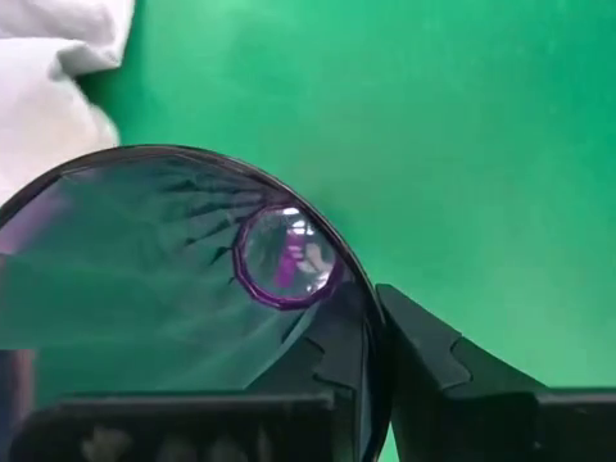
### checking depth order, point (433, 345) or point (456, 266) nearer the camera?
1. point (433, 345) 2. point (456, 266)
1.

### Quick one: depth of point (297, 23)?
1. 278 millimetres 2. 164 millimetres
1.

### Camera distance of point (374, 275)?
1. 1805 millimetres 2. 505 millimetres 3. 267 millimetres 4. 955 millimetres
3.

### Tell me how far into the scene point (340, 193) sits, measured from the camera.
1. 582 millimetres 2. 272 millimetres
2.

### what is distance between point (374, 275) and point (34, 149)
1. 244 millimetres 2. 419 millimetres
1.

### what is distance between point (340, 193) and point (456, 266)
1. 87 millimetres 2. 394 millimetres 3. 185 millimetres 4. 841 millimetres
1.

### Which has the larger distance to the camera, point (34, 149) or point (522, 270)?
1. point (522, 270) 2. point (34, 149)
2.

